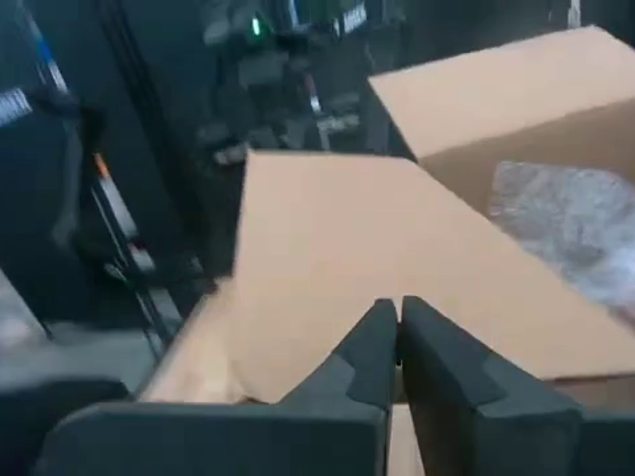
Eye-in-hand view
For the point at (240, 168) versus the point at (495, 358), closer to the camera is the point at (495, 358).
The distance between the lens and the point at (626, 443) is 3.2 cm.
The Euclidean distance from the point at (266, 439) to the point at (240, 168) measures 50.6 cm.
